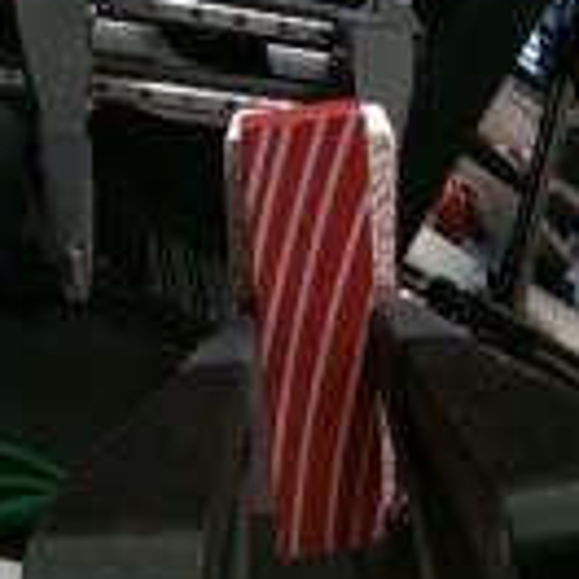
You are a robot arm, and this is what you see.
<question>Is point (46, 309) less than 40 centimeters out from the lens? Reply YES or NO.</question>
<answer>NO</answer>
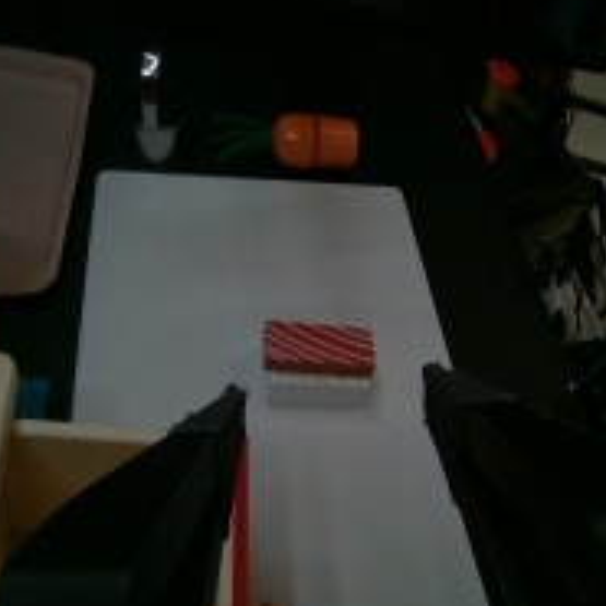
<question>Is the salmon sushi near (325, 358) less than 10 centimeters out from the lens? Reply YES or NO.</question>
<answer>NO</answer>
